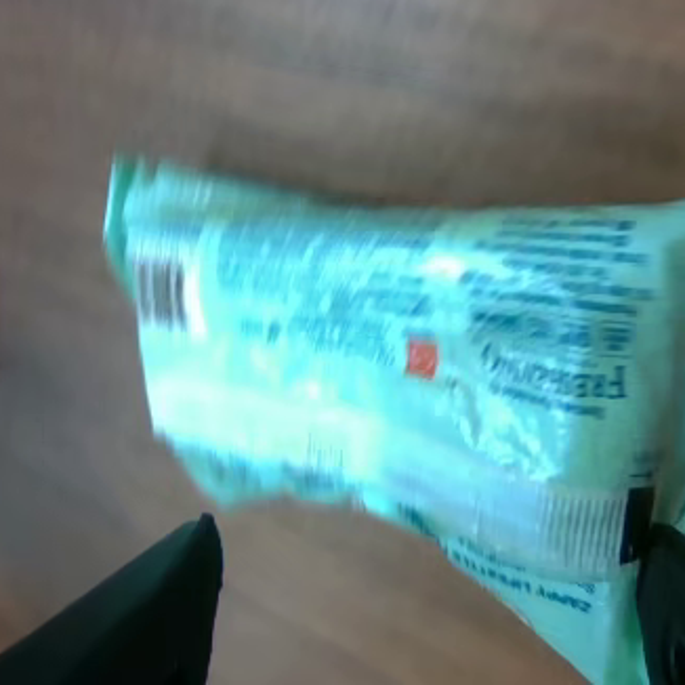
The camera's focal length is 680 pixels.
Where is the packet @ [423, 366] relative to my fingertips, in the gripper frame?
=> left 1 millimeter; up 23 millimeters; forward 12 millimeters
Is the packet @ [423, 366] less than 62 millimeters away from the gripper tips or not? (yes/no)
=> yes
